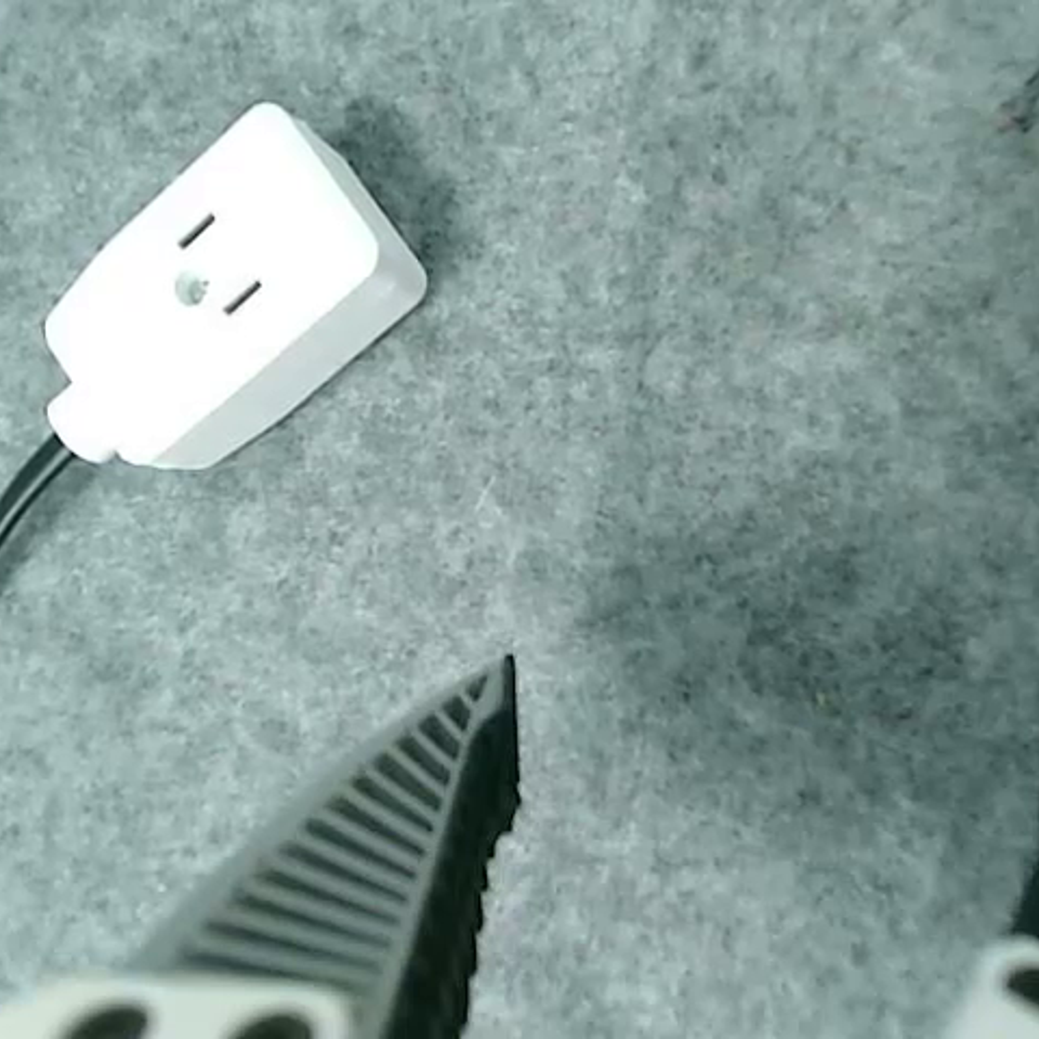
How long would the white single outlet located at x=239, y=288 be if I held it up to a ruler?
4.8 cm
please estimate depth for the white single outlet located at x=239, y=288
10.9 cm
